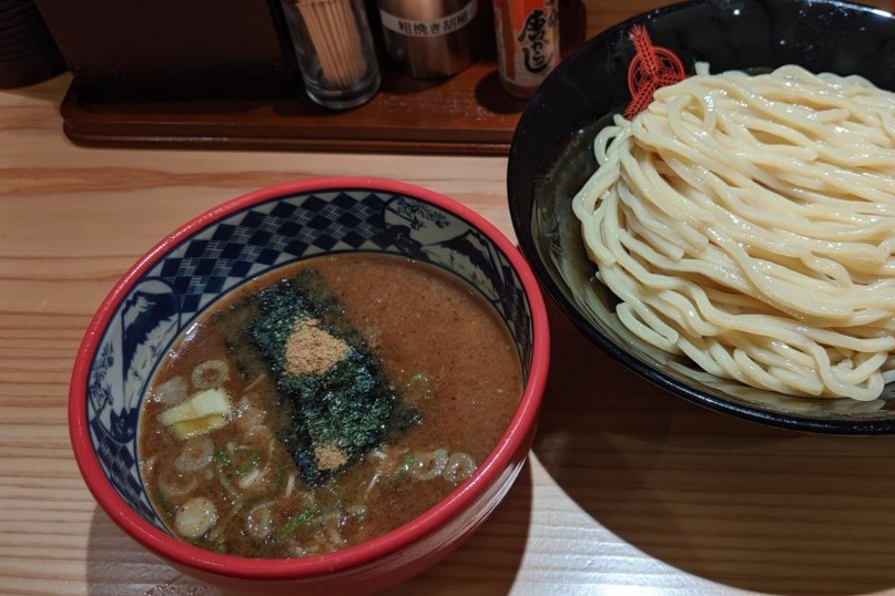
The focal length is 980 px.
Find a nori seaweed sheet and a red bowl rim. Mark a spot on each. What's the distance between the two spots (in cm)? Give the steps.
Nori seaweed sheet: at (327, 394), depth ≈ 35.0 cm
Red bowl rim: at (370, 545), depth ≈ 28.2 cm
Gap in the image plane ≈ 4.6 cm
Depth gap = 35.0 − 28.2 = 6.8 cm
Straight-line distance = √(gap in the image plane² + depth gap²) = √(4.6² + 6.8²) = 8.2 cm
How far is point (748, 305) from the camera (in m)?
0.381
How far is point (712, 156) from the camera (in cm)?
40.3
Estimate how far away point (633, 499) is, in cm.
36.5
